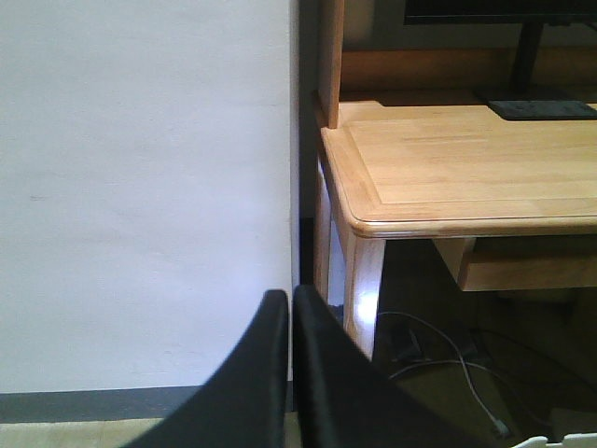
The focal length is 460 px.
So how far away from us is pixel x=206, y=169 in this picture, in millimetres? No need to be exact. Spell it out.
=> eight hundred one millimetres
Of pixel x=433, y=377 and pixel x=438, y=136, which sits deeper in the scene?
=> pixel x=433, y=377
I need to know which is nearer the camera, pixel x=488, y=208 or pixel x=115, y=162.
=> pixel x=488, y=208
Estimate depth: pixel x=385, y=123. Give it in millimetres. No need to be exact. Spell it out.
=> seven hundred ninety-seven millimetres
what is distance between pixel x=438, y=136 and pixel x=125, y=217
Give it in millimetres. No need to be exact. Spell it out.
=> five hundred sixty millimetres
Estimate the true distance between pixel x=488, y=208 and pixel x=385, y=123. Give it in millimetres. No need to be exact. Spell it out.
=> two hundred ninety-five millimetres
